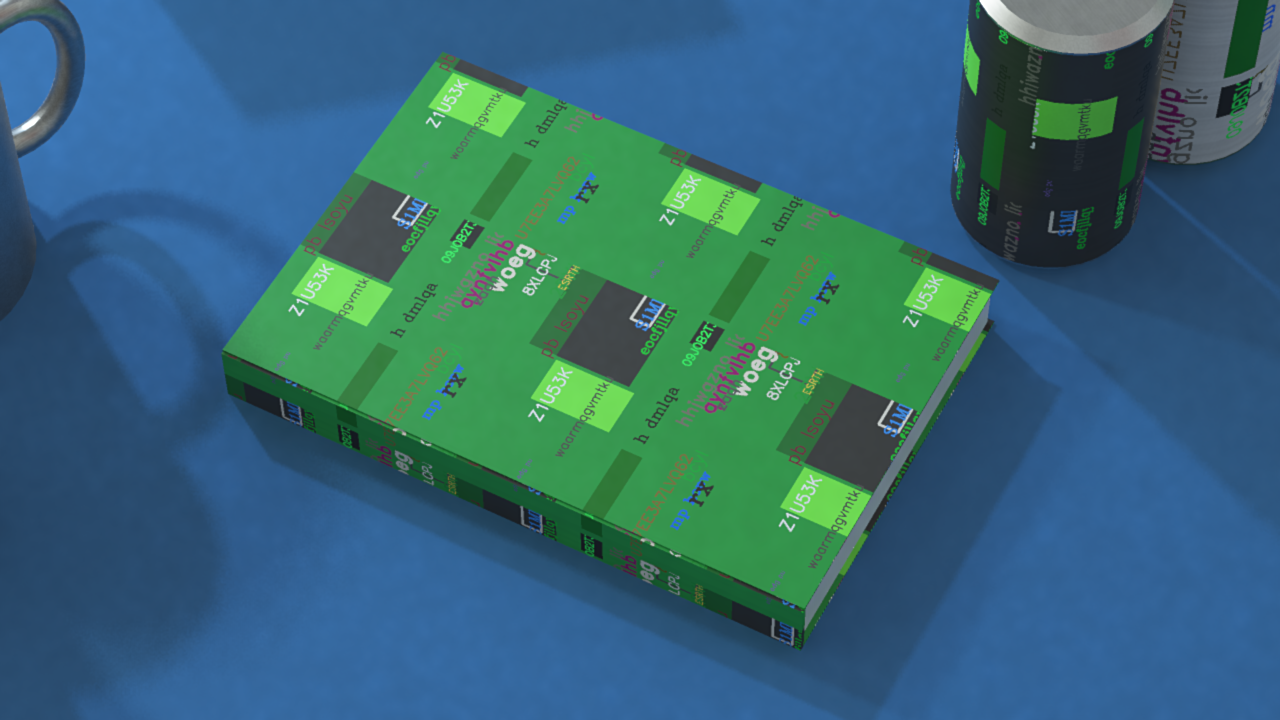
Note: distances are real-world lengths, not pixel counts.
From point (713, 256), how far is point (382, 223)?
0.11m

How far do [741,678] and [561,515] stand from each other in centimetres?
7.9

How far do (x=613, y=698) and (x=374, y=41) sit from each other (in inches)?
11.40

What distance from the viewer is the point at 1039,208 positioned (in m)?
1.23

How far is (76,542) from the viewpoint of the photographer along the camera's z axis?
1196 millimetres

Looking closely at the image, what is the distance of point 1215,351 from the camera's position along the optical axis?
1.24 m

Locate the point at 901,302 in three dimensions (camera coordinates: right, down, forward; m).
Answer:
(0.088, -0.019, 1.221)

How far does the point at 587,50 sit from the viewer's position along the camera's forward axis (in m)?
1.32

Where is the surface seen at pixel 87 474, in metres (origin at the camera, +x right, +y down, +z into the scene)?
(-0.184, 0.038, 1.212)

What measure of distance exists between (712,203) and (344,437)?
151 mm

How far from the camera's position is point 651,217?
1243 mm

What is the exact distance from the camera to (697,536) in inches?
45.95

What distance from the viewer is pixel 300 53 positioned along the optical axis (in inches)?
51.91

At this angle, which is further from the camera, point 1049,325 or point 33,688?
point 1049,325

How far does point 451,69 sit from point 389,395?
5.57 inches

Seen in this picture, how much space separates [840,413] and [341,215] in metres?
0.19

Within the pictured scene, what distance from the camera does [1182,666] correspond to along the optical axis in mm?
1166

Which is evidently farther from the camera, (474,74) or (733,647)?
(474,74)

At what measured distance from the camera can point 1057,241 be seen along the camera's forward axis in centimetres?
124.2

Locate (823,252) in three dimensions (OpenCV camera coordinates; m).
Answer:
(0.062, -0.036, 1.234)

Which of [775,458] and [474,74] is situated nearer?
[775,458]
